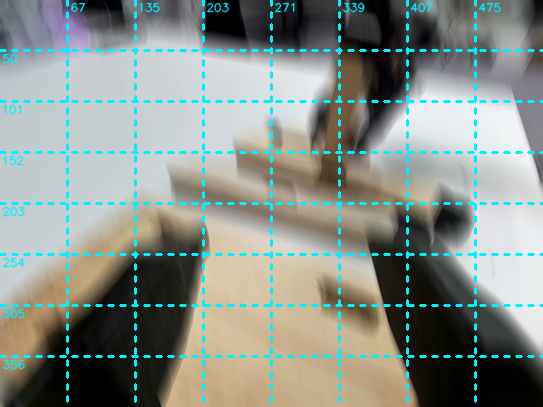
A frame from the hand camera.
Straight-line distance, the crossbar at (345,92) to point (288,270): 156 millimetres.
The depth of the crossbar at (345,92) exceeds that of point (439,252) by 150 millimetres.
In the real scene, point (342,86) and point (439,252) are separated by 191 millimetres, point to point.
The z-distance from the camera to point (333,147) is 249 millimetres.
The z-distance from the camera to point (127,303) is 55 millimetres.
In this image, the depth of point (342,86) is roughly 216 millimetres.
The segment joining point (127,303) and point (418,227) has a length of 219 millimetres.
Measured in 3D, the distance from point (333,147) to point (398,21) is 105 millimetres.
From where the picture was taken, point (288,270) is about 179 millimetres away.
